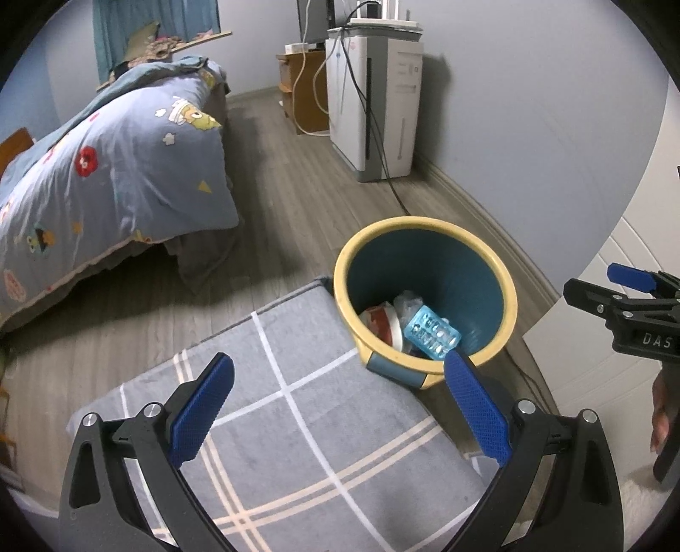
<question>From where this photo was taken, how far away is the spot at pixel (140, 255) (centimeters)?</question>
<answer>Around 75.0 centimeters</answer>
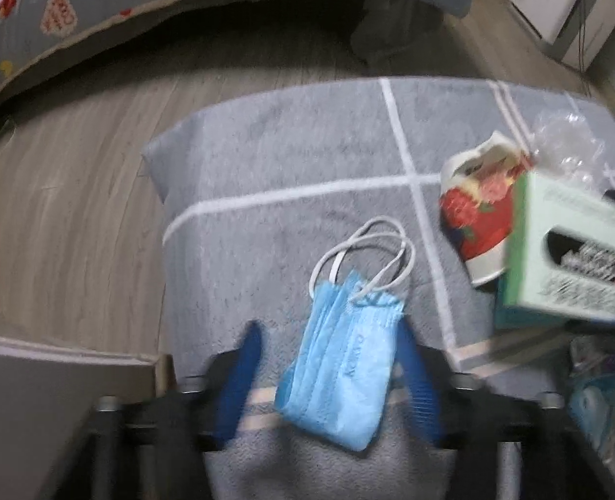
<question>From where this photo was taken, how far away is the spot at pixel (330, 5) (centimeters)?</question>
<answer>Around 65.2 centimeters</answer>
